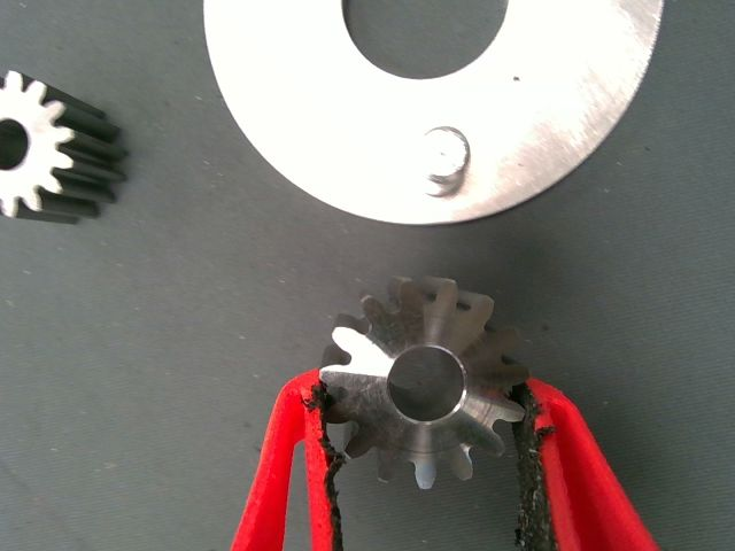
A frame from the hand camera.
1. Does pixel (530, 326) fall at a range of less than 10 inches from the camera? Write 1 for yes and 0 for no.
1
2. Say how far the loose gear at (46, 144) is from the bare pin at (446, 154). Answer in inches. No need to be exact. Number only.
4
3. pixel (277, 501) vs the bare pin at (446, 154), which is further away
bare pin at (446, 154)
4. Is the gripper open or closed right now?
It's closed on a part, with the fingers held apart by it.
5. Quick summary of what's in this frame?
A red gripper holds a metal part over a dark grey surface, with a similar toothed part at the left and a shiny plate with a pin and a round hole at the top.
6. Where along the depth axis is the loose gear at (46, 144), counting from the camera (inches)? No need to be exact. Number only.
5
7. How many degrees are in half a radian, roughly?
About 28.6 degrees
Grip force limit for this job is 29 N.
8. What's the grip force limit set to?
The grip force limit is 29 N.
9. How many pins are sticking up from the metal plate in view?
There is one pin visible on the plate.
